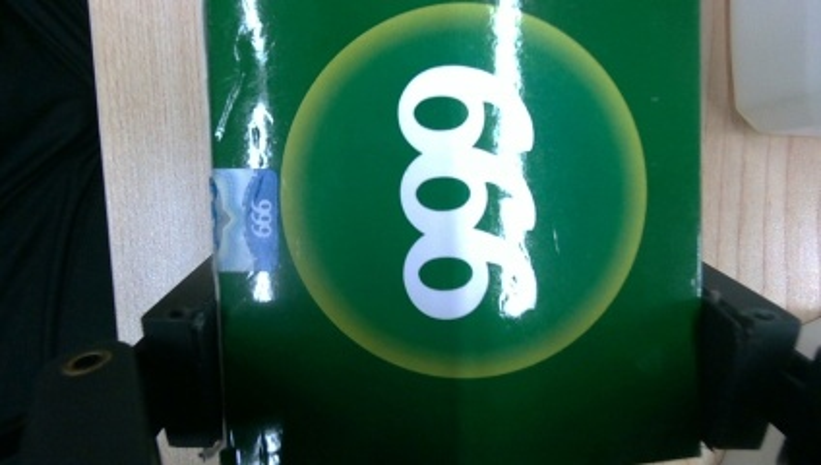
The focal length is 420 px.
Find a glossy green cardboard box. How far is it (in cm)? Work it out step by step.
Location: (454, 140)
Edges: (215, 231), (698, 231)
Size in pixels = 698 − 215 = 483 px
True size ≈ 6.7 cm
Distance = focal length × true size ÷ size in pixels = 420 × 6.7 ÷ 483 = 5.8 cm
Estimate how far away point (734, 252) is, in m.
0.142
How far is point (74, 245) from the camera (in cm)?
22.7
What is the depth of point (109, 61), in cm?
13.1
